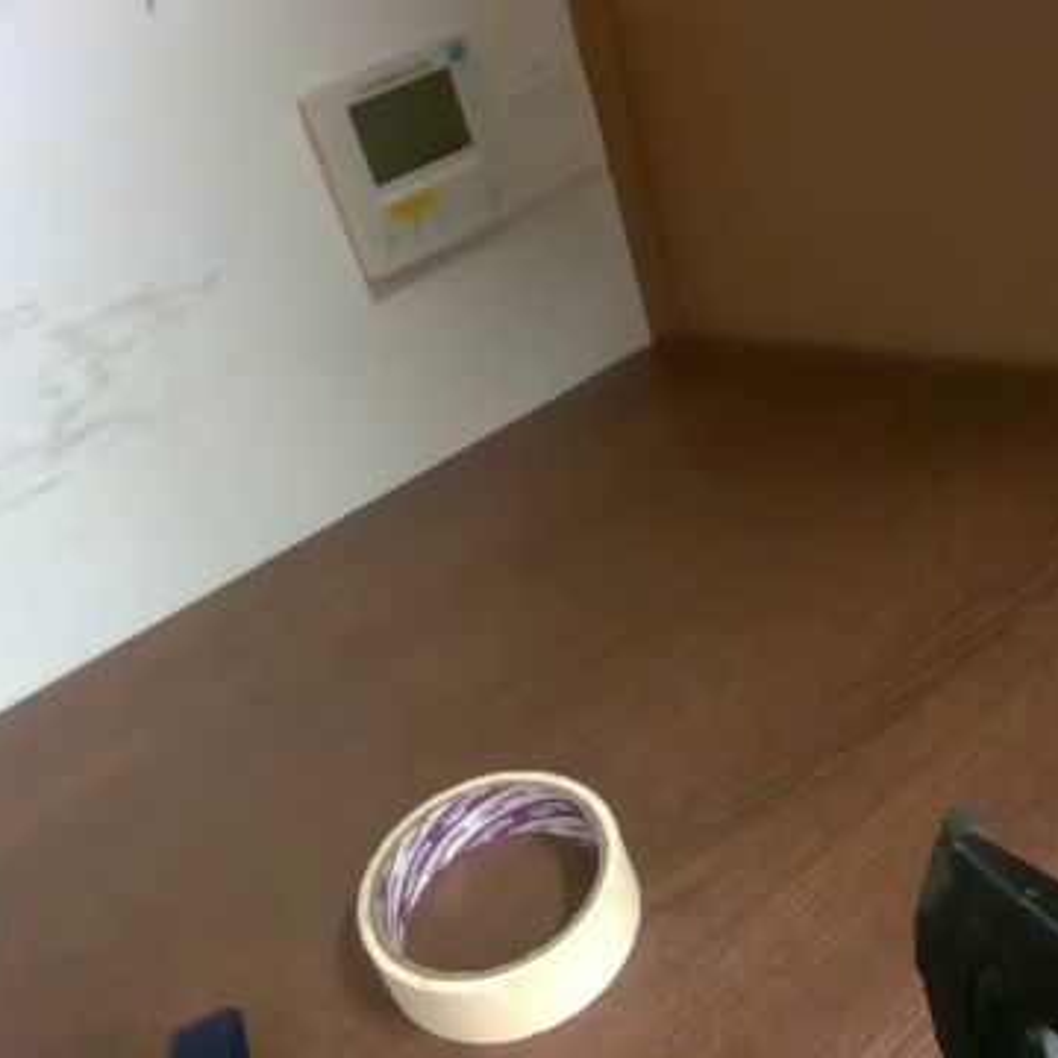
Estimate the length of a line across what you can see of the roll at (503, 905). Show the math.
Real size ~ 8.4 cm
Endpoints: (379, 968), (624, 846)
Size in the image = sqrt((624 - 379)**2 + (968 - 846)**2) = 274 px
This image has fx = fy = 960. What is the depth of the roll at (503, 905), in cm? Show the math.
Distance from the camera = focal length * real size / size in the image = 960 * 8.4 / 274 = 29.4 cm
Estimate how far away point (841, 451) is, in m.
0.521
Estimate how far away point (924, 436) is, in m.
0.507
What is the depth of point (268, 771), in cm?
44.2
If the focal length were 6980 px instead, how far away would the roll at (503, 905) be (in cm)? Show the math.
Distance from the camera = focal length * real size / size in the image = 6980 * 8.4 / 274 = 214.0 cm
